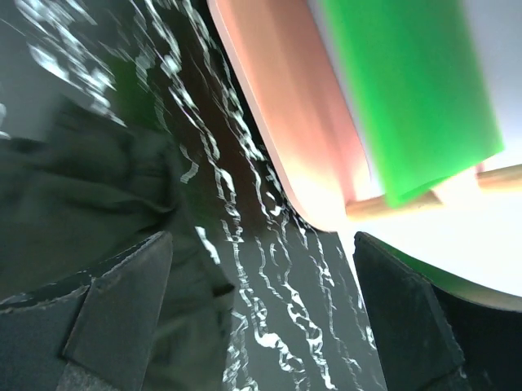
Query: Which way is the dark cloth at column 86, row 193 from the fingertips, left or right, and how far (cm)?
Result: left by 15.1 centimetres
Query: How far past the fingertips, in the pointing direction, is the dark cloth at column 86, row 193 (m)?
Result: 0.098 metres
